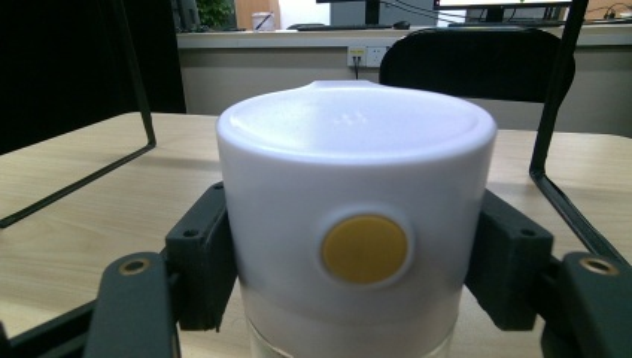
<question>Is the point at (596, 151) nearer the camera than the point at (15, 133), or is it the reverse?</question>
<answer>Should be the point at (596, 151).</answer>
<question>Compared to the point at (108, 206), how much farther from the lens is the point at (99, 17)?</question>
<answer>About 97.7 centimetres.</answer>
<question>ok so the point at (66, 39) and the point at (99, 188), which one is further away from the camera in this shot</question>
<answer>Looks like the point at (66, 39).</answer>
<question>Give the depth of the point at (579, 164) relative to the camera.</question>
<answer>It's 35.3 centimetres away.</answer>
